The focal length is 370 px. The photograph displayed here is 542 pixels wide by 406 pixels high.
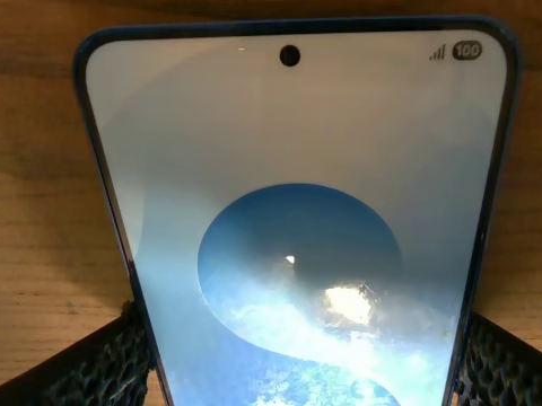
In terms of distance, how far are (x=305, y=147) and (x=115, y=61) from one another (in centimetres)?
3.6

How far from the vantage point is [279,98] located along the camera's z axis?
0.211 ft

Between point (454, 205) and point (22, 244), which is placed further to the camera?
point (22, 244)

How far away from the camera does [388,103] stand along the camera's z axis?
0.205ft

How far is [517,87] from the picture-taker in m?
0.063

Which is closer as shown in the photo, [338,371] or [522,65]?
[522,65]

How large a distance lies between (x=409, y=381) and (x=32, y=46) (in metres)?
0.108

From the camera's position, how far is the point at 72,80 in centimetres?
7.2

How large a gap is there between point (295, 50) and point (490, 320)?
0.079m

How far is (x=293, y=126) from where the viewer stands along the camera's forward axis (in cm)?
6.6

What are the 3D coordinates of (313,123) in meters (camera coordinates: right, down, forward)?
(0.008, -0.014, 0.065)

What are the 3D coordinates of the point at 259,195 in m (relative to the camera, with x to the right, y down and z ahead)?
(-0.002, -0.001, 0.072)

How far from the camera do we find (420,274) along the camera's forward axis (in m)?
0.076

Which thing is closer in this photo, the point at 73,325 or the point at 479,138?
the point at 479,138

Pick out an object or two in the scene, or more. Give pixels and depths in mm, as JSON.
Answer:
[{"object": "phone", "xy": [291, 226], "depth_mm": 74}]

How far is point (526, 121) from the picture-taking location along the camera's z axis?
0.066 m

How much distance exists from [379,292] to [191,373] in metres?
0.052

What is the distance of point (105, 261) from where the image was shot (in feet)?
0.295
